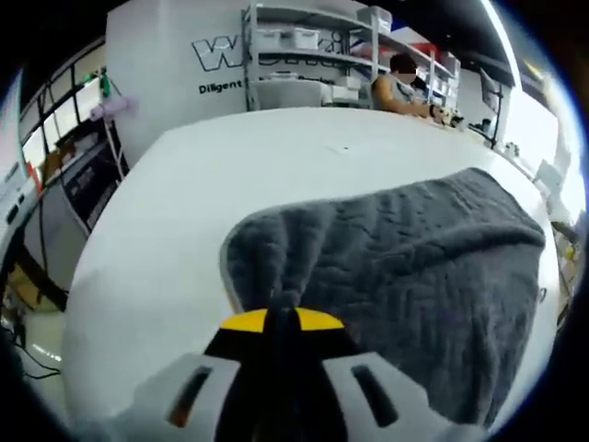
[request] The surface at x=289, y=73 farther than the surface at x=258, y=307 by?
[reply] ~1.548 meters
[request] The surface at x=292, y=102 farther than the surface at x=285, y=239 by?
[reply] ~0.879 meters
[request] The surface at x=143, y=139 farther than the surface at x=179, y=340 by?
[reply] ~1.556 meters
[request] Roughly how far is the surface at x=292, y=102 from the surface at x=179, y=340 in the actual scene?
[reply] ~1.238 meters
